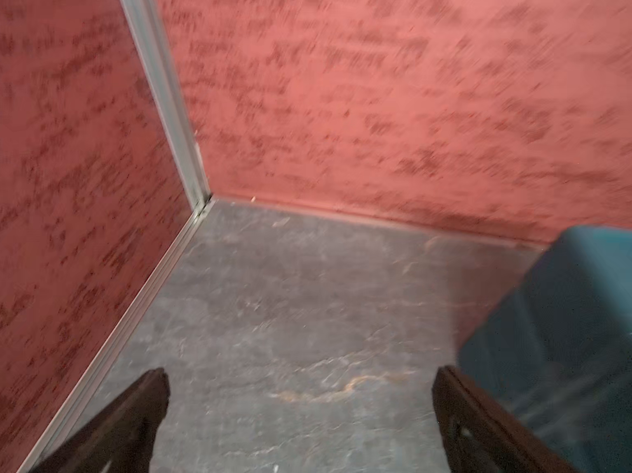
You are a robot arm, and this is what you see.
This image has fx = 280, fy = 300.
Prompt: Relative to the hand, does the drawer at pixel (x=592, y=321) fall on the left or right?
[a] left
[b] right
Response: b

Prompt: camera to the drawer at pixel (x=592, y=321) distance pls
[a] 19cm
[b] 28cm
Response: a

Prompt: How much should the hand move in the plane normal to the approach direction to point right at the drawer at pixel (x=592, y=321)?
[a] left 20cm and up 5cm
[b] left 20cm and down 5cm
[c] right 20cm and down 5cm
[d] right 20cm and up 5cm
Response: c

